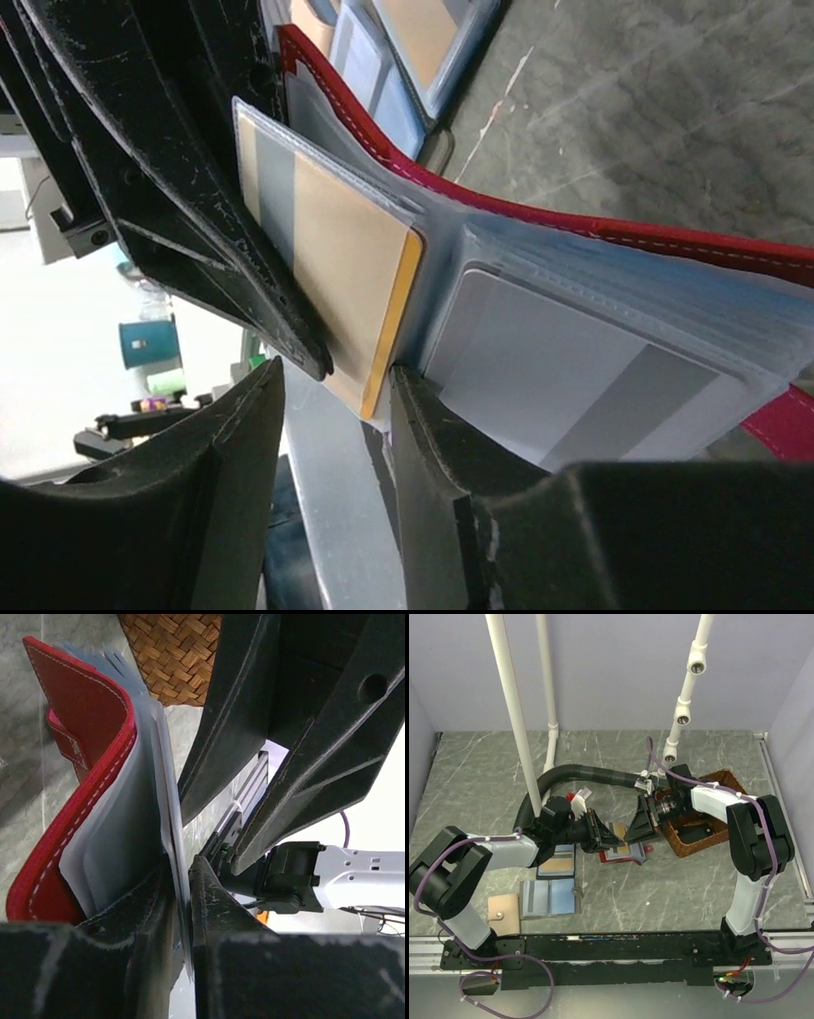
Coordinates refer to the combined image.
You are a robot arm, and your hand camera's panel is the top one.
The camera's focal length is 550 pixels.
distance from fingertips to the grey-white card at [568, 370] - 6.2 cm
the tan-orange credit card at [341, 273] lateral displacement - right by 0.2 cm
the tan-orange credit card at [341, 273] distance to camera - 13.4 cm
